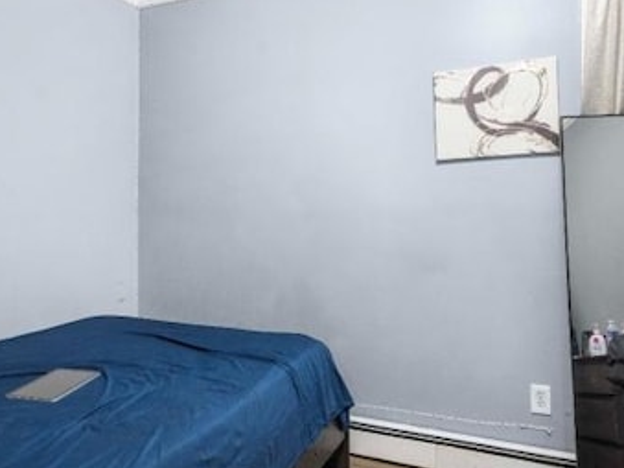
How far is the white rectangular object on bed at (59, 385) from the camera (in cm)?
168.1
